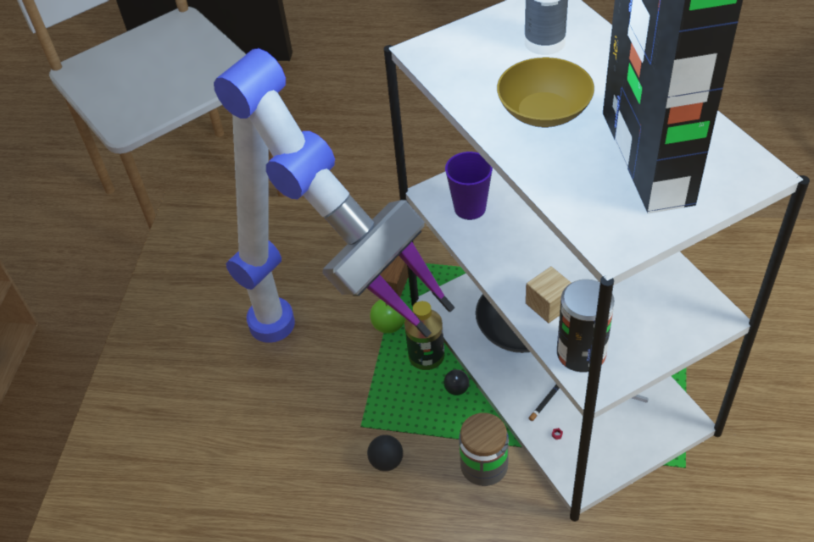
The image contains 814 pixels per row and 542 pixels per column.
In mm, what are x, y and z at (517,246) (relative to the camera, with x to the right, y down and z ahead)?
(163, -37, 1430)

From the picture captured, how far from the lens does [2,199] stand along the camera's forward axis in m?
2.911

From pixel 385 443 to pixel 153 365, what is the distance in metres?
0.466

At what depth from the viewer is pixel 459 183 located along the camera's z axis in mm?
1401

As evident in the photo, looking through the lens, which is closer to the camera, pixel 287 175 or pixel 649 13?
pixel 649 13

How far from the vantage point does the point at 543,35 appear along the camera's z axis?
1.255 metres

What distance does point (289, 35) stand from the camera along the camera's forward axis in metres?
3.335

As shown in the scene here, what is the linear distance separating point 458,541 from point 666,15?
852 millimetres

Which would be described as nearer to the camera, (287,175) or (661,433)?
(287,175)

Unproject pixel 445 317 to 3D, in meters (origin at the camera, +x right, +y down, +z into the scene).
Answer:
(0.068, 0.081, 1.698)

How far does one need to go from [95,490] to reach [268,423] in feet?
0.955

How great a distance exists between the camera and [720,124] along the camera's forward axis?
1.169 meters

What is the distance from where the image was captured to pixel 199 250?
6.118ft

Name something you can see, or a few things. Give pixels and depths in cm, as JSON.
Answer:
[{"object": "block", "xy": [546, 293], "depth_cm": 130.9}, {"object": "ball", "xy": [456, 382], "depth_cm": 158.0}]

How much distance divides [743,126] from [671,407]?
5.239ft

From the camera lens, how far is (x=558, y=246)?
142.3cm

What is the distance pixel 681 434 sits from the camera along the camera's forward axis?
151.7 cm
